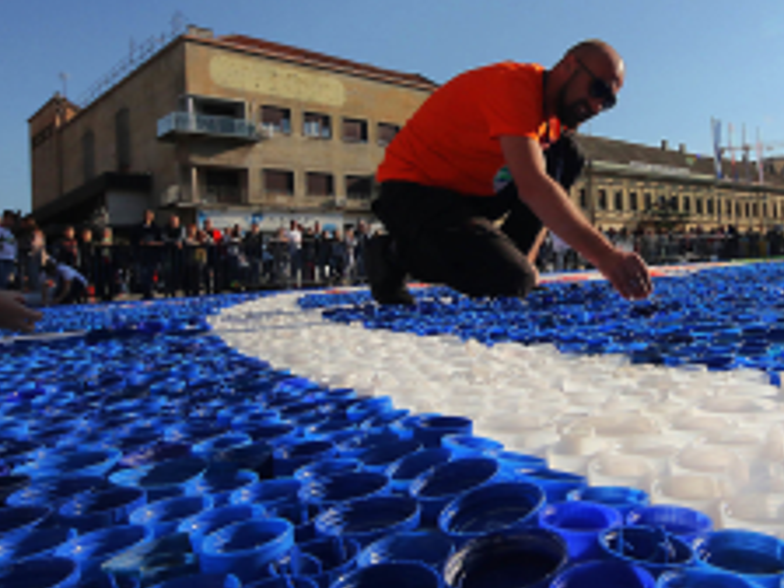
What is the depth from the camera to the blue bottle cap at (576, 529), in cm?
25.4
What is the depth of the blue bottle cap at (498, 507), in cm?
26.9
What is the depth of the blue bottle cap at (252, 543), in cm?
23.8
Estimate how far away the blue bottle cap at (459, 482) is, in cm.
30.1
